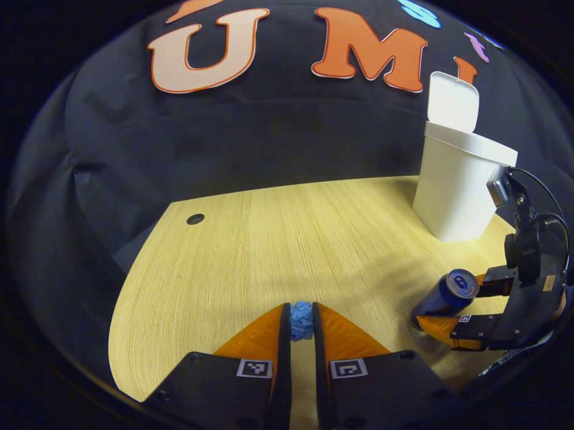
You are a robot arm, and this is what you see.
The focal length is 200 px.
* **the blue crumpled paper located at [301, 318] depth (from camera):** 10.8 centimetres
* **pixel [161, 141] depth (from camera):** 28.2 centimetres
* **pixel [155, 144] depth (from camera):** 28.1 centimetres
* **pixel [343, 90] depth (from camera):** 30.3 centimetres
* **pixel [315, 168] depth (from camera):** 41.9 centimetres
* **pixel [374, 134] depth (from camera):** 38.6 centimetres
